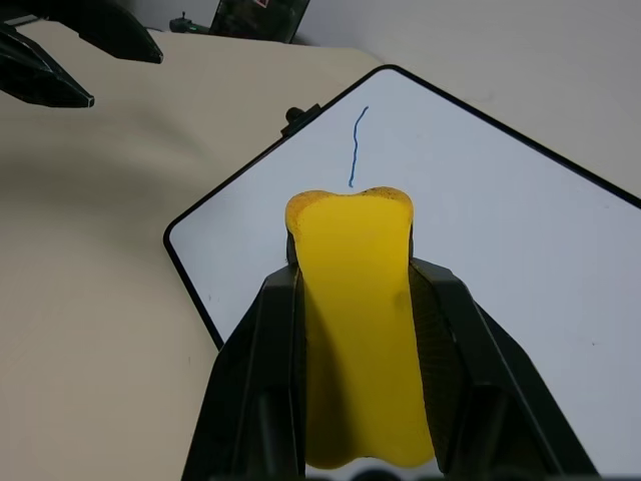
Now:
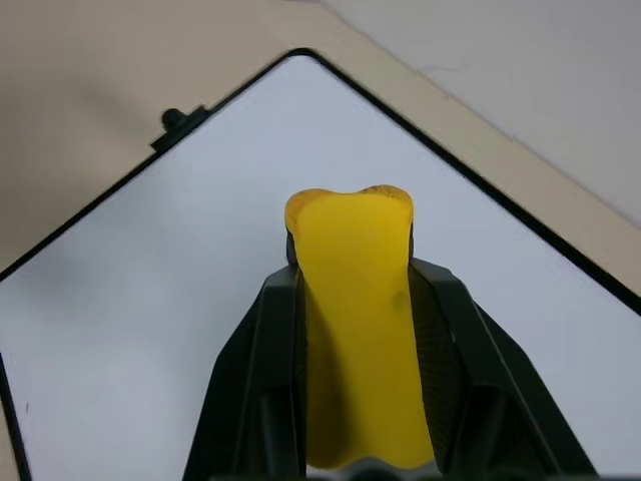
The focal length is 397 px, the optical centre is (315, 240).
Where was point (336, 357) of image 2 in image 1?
moved
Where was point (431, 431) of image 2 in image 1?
on the gripper
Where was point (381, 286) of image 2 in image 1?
moved
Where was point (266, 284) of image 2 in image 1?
on the gripper
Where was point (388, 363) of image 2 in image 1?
moved
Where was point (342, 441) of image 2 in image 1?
moved
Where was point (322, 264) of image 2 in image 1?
moved
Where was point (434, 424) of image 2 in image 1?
on the gripper
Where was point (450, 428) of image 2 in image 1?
on the gripper
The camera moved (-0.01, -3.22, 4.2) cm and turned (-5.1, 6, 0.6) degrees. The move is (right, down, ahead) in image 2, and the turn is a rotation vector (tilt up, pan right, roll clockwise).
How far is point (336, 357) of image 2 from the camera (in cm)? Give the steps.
Match in image 1: it moved, so can't triangulate
Estimated depth ~ 9.0 cm
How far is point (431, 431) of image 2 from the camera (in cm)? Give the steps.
Match in image 1: it moves with the camera, so can't triangulate
Estimated depth ~ 8.0 cm
